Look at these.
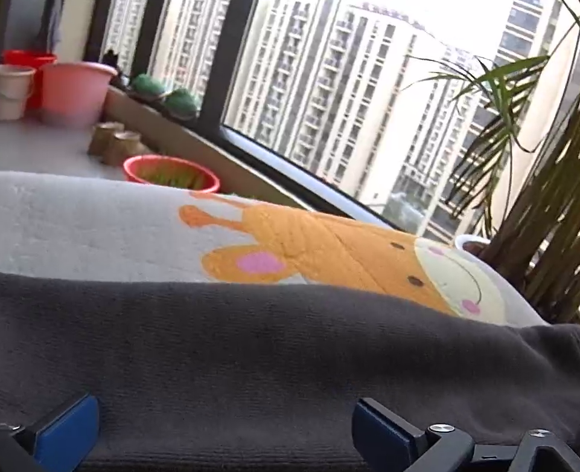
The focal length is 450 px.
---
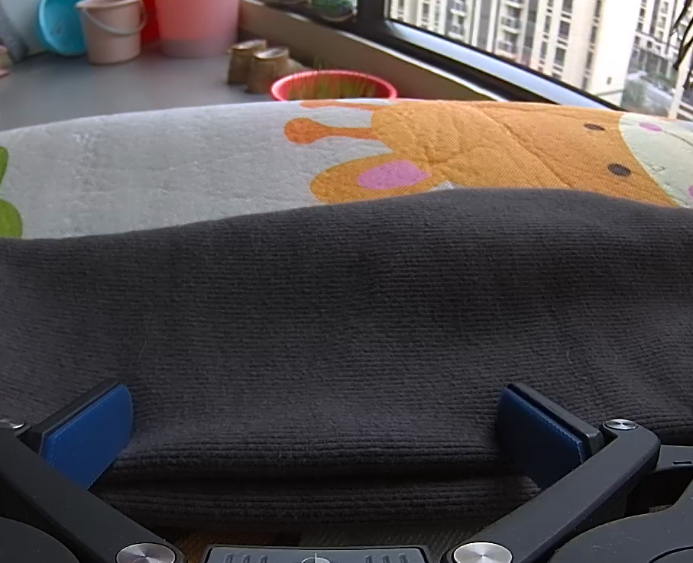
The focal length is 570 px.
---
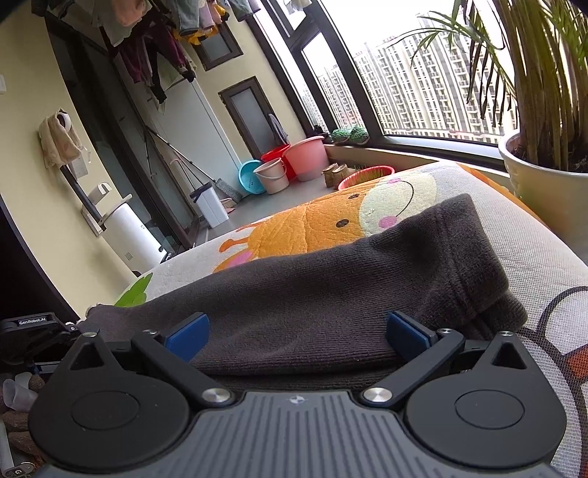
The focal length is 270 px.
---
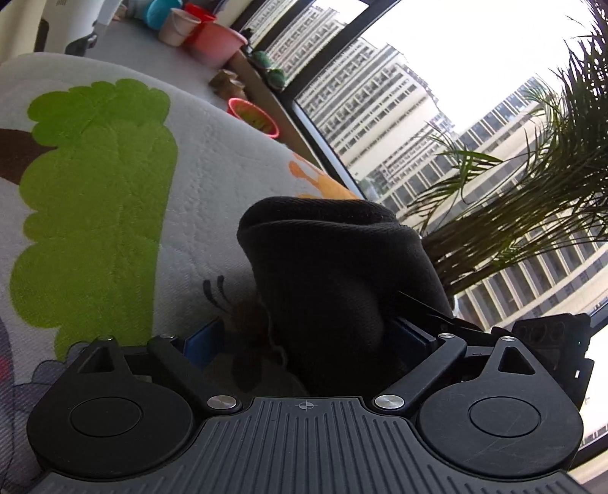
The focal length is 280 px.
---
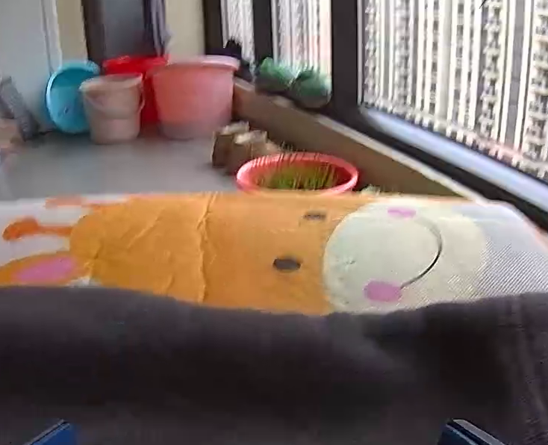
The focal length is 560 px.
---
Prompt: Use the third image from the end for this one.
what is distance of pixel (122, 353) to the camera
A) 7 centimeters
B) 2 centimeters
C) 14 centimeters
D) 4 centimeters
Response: A

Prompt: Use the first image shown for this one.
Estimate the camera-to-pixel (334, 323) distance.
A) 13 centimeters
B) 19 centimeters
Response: B

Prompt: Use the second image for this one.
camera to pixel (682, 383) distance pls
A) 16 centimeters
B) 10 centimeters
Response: A

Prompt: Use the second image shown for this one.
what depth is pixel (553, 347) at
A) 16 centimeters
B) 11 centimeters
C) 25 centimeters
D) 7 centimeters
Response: A

